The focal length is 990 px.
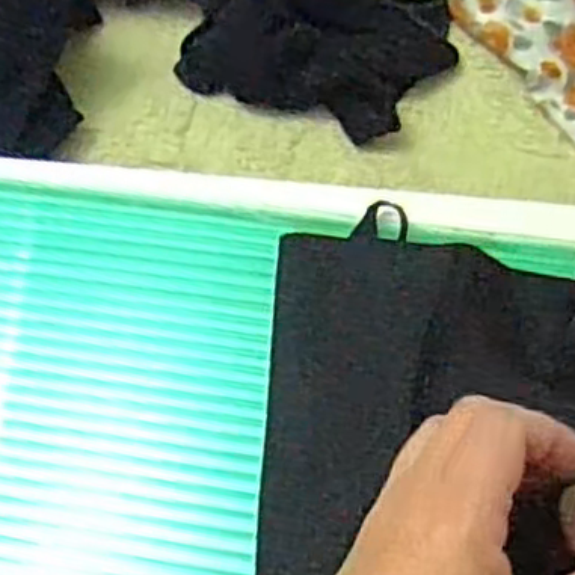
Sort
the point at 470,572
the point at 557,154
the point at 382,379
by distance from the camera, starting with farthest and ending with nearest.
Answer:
the point at 557,154
the point at 382,379
the point at 470,572

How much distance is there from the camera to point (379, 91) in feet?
2.31

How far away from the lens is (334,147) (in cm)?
69.8

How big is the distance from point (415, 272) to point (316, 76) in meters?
0.21

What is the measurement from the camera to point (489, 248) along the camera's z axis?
22.99 inches

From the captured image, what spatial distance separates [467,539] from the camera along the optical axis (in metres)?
0.30

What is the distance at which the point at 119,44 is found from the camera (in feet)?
2.43

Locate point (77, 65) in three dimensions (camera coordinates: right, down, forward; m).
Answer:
(-0.154, -0.163, 0.728)

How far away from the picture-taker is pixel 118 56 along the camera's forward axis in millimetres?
735

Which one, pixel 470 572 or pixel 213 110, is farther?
pixel 213 110

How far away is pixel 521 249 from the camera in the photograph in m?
0.58

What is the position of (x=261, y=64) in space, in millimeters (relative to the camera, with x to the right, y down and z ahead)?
(-19, -162, 718)

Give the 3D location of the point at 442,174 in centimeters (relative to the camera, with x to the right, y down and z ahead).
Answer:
(10.6, -7.7, 67.6)

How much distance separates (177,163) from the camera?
0.70 meters

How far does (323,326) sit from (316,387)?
0.04m

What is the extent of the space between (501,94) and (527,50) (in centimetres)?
3.5

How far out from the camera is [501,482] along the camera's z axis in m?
0.31

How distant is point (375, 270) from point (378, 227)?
35 millimetres

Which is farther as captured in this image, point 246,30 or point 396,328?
point 246,30

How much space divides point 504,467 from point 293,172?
40.3cm

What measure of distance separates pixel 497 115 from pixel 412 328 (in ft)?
0.73

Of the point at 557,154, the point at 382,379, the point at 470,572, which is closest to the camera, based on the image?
the point at 470,572

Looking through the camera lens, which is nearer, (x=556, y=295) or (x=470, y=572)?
(x=470, y=572)
